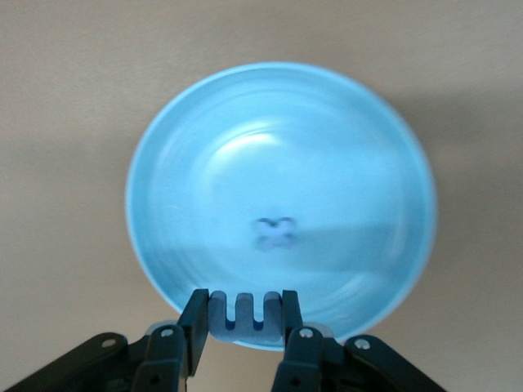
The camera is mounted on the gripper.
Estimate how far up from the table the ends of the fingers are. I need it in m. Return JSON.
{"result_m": 0.084}
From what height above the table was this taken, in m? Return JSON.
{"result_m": 0.220}
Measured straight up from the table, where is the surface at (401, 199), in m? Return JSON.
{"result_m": 0.016}
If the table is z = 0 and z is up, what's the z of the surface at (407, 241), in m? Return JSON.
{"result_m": 0.022}
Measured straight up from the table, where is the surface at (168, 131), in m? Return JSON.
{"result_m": 0.017}
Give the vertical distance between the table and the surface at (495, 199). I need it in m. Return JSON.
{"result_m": 0.000}
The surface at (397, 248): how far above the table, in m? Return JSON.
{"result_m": 0.018}
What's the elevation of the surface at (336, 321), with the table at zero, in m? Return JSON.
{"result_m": 0.021}
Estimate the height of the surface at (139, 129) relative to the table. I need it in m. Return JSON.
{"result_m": 0.000}
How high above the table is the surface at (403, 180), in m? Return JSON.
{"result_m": 0.019}
